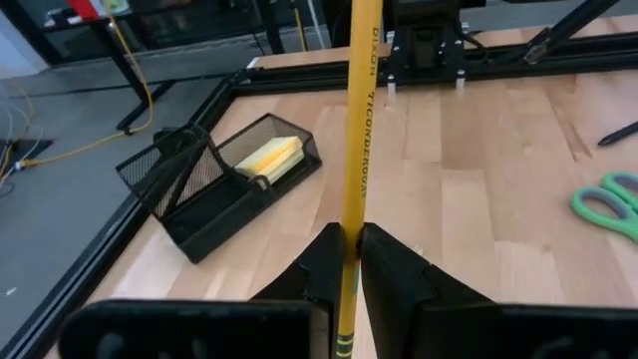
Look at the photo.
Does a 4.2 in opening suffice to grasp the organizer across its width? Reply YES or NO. NO
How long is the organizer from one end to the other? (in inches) Around 8.2 in long.
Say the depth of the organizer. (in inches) About 16.0 in.
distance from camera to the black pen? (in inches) Somewhere near 14.2 in.
